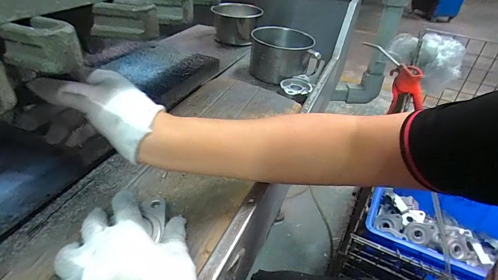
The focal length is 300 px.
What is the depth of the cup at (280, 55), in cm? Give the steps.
Opposite edges: (250, 56), (321, 56)
True size ≈ 16.3 cm
Size in pixels = 321 - 250 = 71 px
Depth = focal length * true size / size in pixels = 300 * 16.3 / 71 = 68.9 cm
